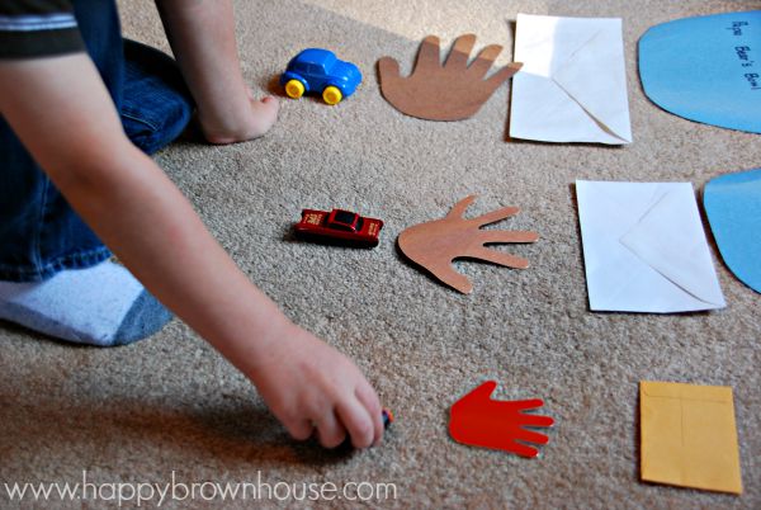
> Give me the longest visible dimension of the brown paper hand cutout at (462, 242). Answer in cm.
Estimated 11.0 cm.
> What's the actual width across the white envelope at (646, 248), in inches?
Roughly 4.6 in.
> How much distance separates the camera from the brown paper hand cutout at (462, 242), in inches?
Around 34.0 in.
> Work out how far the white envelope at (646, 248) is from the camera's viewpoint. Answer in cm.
About 86.1 cm from the camera.
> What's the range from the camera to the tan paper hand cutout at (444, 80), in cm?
Its depth is about 101.0 cm.
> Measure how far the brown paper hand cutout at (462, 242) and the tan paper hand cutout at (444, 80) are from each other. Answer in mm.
About 211 mm apart.
